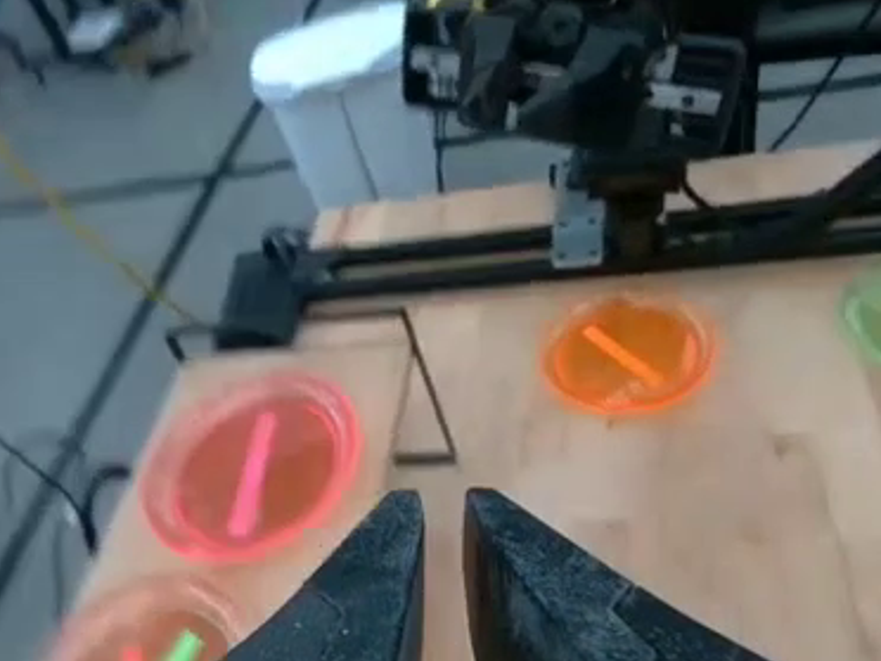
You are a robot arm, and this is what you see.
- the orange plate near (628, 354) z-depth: 69.8cm
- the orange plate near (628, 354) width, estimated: 14.7cm
